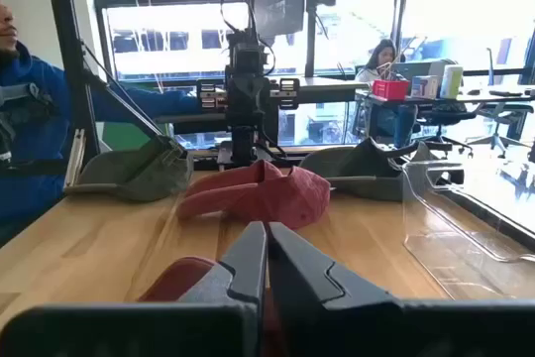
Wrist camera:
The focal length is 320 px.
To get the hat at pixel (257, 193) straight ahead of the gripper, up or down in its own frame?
Down.
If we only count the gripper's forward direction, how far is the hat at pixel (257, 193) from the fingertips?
33.4 centimeters.
